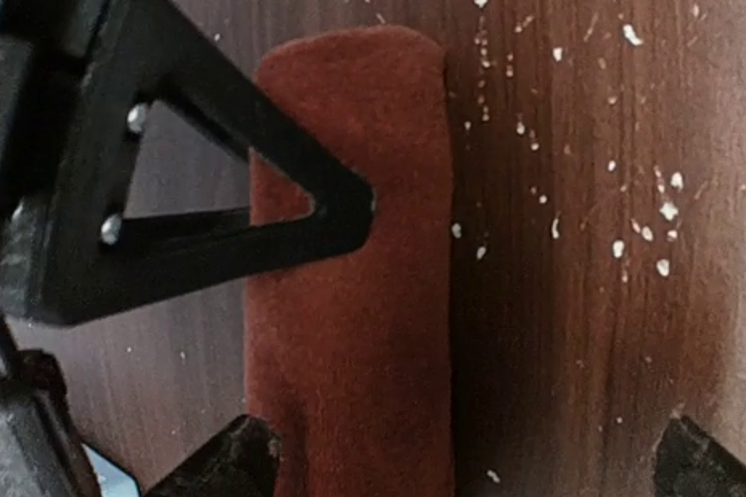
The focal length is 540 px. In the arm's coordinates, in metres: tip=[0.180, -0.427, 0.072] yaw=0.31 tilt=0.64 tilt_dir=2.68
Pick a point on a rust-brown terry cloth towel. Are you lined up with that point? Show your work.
Rust-brown terry cloth towel: at (348, 333)
Spot straight below the gripper: (561, 357)
Error right in the image: about -0.040 m
Error up in the image: about 0.014 m
Image right, in the arm's axes = (cos(yaw), sin(yaw)) = (cos(0.31), sin(0.31)) = (0.952, 0.305)
Image up, in the arm's axes = (-sin(yaw), cos(yaw)) = (-0.305, 0.952)
Move = error right * image right + error up * image up = -0.040 * (0.952, 0.305) + 0.014 * (-0.305, 0.952) = (-0.042, 0.001) m
New position = tip + move = (0.180, -0.427) + (-0.042, 0.001) = (0.138, -0.426) m
Length of the move = sqrt((-0.042)^2 + 0.001^2) = 0.042 m
Lined up (within 0.02 m)? 0.042 >= 0.02, so no
